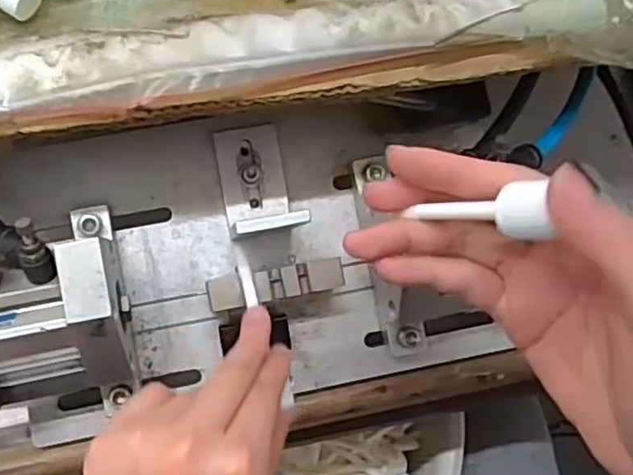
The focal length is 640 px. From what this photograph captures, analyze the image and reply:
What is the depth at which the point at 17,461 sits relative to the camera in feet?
1.12

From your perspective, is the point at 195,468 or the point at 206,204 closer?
the point at 195,468

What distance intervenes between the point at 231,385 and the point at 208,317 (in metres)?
0.09

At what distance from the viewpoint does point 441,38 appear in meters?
0.29

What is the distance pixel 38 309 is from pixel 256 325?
10.2 cm

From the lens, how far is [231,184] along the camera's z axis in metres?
0.35

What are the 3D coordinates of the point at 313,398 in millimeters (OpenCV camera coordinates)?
(-3, 90, 369)

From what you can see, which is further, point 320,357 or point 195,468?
point 320,357

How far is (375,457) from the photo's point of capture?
0.55 metres

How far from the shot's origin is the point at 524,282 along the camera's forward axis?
0.25 m

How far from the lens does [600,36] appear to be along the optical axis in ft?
0.99

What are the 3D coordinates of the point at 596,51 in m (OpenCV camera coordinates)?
(0.124, -0.084, 0.301)

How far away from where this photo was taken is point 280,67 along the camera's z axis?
0.904 ft

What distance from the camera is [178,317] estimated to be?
35.2 centimetres

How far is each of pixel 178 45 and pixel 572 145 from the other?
32.1cm

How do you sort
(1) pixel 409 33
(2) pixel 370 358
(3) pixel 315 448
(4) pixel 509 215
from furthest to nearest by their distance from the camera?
(3) pixel 315 448
(2) pixel 370 358
(1) pixel 409 33
(4) pixel 509 215

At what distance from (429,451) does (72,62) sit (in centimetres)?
44.0

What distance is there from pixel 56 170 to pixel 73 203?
0.02 meters

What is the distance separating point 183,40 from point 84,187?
4.71 inches

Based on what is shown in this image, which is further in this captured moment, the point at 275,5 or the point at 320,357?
the point at 320,357

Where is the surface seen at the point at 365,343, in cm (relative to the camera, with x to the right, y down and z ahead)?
(2.6, 5.9, 37.2)

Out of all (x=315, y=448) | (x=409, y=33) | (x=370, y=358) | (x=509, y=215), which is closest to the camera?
(x=509, y=215)

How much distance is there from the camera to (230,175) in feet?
1.17
